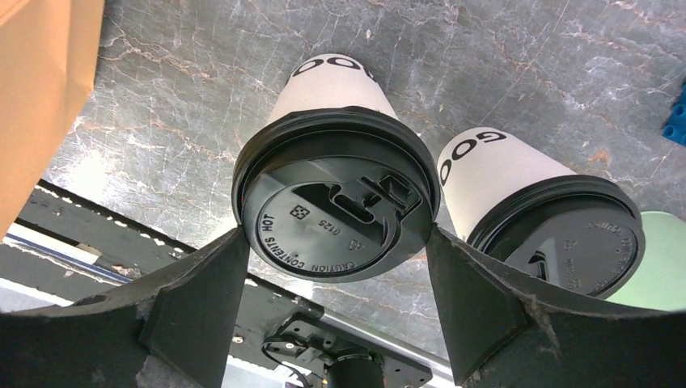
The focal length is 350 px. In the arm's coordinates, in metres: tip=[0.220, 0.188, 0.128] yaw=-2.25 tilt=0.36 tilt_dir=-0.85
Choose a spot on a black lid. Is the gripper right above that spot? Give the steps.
Black lid: at (336, 193)
Where the gripper would land: (337, 234)
Error right in the picture ≈ -0.001 m
Error up in the picture ≈ 0.029 m
Picture right, in the arm's axes = (cos(yaw), sin(yaw)) = (cos(-2.25), sin(-2.25)) = (-0.628, -0.778)
Picture up, in the arm's axes = (-sin(yaw), cos(yaw)) = (0.778, -0.628)
Move = error right * picture right + error up * picture up = -0.001 * (-0.628, -0.778) + 0.029 * (0.778, -0.628) = (0.023, -0.017) m
New position = tip + move = (0.220, 0.188) + (0.023, -0.017) = (0.243, 0.171) m
Length of the move = sqrt(0.023^2 + (-0.017)^2) = 0.029 m
Lined up (within 0.02 m)? 0.029 >= 0.02, so no
